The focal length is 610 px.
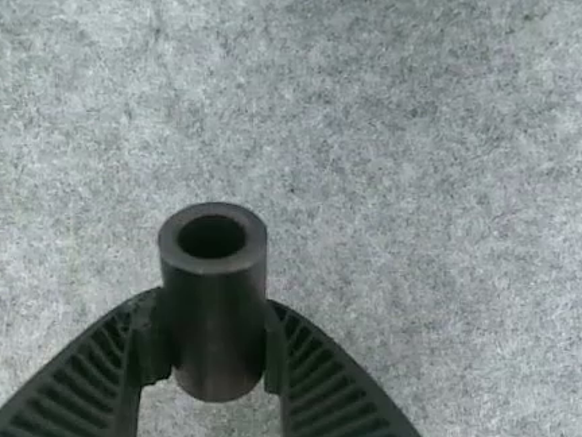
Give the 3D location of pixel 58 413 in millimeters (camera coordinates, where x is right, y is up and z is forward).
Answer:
(-36, -30, 92)

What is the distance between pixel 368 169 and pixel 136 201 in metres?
0.096

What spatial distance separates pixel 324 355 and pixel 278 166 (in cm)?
14.1

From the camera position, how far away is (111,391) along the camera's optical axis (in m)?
0.101

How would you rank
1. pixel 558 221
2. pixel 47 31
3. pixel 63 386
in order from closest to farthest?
pixel 63 386, pixel 47 31, pixel 558 221

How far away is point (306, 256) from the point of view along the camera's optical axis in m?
0.254

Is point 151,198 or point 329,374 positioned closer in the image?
point 329,374

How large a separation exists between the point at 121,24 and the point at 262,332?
6.26 inches

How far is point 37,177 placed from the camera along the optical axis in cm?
24.2

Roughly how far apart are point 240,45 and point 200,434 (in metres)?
0.165

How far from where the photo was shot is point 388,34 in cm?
24.2

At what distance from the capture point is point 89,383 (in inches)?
4.03

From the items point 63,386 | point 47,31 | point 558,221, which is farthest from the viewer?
point 558,221

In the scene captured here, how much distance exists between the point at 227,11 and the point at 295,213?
85 millimetres

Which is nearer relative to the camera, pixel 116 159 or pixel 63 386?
pixel 63 386

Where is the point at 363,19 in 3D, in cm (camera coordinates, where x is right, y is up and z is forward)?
(2.8, 7.8, 24.0)

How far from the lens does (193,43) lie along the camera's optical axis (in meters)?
0.238

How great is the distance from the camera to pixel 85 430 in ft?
0.297

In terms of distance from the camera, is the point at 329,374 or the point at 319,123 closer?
the point at 329,374

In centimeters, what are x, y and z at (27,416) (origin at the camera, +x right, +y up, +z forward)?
(-4.0, -3.0, 9.0)

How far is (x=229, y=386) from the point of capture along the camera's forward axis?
12.9 cm

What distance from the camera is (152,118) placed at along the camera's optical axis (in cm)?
24.1

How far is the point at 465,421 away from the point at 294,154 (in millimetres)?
137
